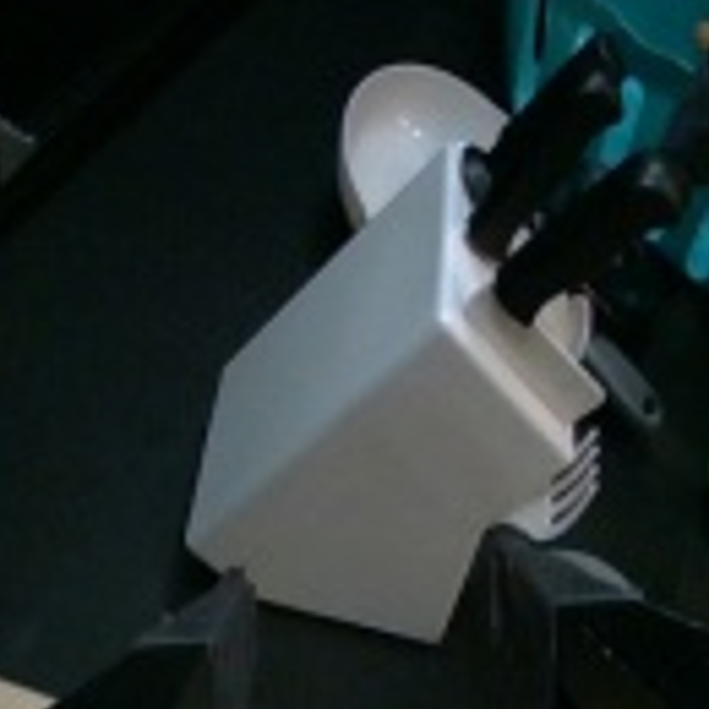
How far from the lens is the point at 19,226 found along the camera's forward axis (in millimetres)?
415

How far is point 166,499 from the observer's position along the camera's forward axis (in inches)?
13.92

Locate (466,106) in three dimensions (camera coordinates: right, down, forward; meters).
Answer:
(0.063, -0.104, 0.493)

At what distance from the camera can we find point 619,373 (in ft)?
1.380

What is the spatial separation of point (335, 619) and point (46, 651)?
11.0cm

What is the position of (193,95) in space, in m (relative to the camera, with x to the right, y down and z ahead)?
(-0.089, -0.107, 0.485)

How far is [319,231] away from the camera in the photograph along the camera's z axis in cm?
44.9

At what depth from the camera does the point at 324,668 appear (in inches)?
12.89

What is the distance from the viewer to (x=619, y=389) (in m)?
0.416

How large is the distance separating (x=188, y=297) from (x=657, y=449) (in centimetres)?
23.6

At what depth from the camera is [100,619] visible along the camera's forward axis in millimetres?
322

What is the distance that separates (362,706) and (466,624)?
0.053 metres

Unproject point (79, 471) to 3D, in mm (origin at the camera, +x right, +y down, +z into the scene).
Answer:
(-114, 37, 353)

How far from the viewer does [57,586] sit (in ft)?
1.066

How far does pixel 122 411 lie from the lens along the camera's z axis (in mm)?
372
